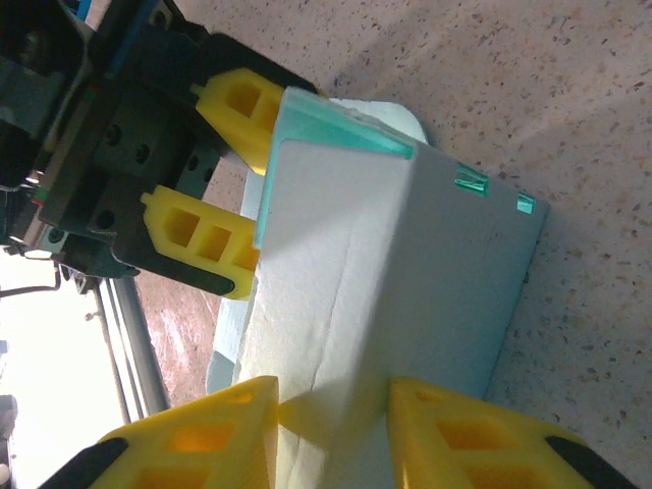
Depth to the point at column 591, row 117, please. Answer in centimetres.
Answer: ~14.1 centimetres
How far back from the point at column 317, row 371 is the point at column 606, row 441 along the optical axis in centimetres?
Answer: ~4.8 centimetres
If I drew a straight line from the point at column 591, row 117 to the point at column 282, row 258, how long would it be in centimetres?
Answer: ~12.4 centimetres
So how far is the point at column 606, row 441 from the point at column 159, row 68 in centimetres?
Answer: ~19.1 centimetres
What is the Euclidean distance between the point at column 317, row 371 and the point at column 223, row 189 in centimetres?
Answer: ~23.1 centimetres
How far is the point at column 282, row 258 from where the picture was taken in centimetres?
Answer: ~9.8 centimetres
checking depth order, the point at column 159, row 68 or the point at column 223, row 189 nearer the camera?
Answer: the point at column 159, row 68
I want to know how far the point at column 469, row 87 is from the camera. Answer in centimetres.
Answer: ~17.2 centimetres
